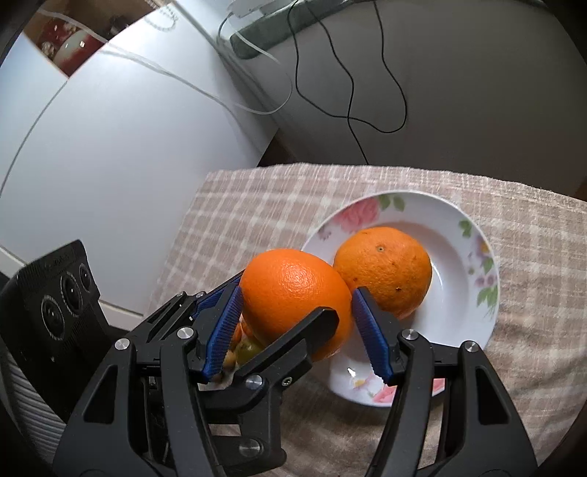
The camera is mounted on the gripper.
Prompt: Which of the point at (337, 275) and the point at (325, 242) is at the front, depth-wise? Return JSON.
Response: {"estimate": "point at (337, 275)"}

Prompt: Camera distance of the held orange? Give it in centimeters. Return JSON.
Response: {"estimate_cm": 10.9}

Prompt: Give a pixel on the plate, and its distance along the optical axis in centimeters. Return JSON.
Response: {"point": [473, 316], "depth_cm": 11.9}

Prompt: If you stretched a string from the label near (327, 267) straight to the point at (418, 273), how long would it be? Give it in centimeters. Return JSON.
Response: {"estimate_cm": null}

